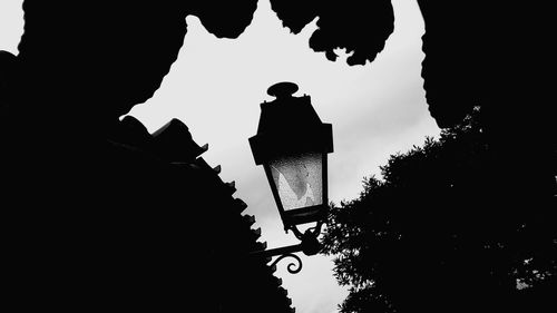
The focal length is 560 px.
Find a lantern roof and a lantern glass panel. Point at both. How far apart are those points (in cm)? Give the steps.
Lantern roof: at (289, 126), depth: about 287.1 cm
Lantern glass panel: at (299, 179), depth: about 290.1 cm
Gap across the image: about 27.9 cm
Depth gap = 290.1 - 287.1 = 3.0 cm
Total distance = sqrt(gap across the image^2 + depth gap^2) = sqrt(27.9^2 + 3.0^2) = 28.1 cm
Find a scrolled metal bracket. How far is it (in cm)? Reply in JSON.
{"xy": [290, 251], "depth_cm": 295.0}
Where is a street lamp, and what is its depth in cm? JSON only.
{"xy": [294, 165], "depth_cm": 288.2}
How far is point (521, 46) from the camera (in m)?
1.34
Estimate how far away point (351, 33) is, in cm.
155.1
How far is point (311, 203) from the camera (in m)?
2.90
